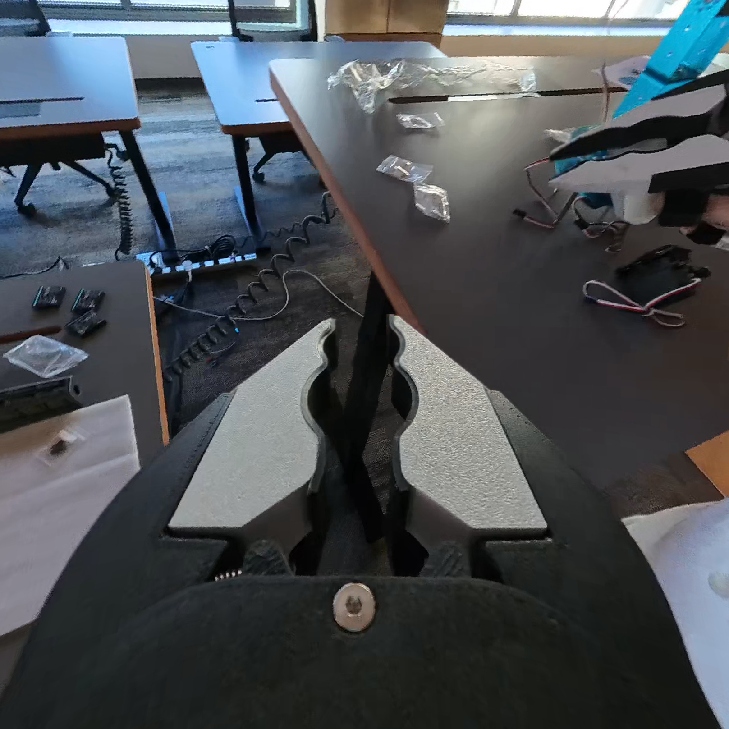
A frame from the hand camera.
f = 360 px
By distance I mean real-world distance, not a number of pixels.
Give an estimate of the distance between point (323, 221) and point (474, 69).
145.8cm.
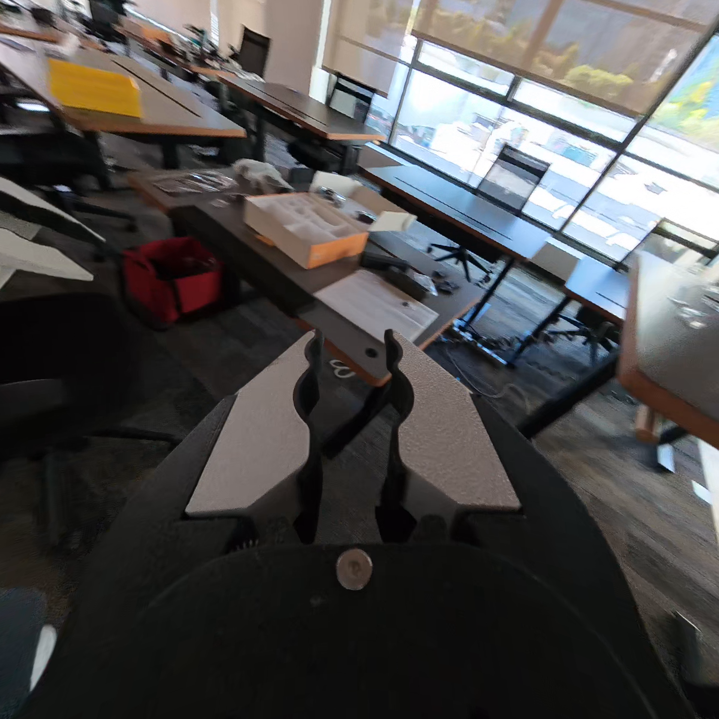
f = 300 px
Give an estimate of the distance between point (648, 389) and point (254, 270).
88.2cm.
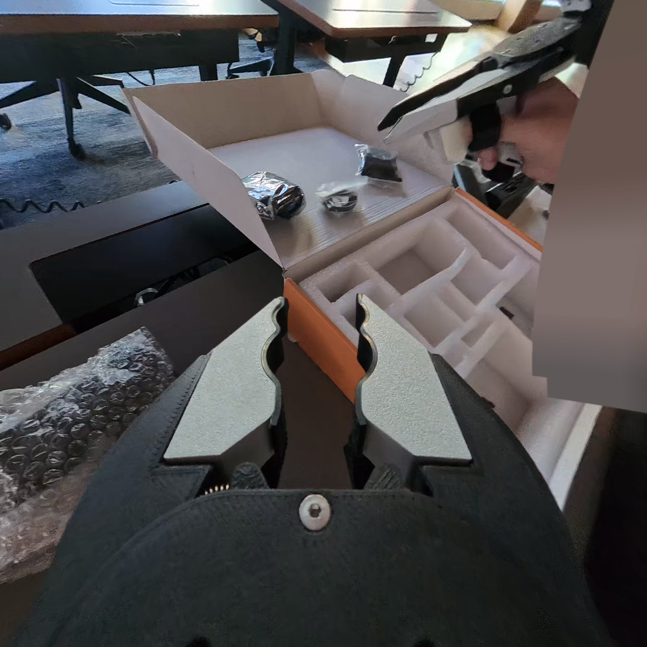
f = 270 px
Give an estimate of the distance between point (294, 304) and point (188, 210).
25.1cm.
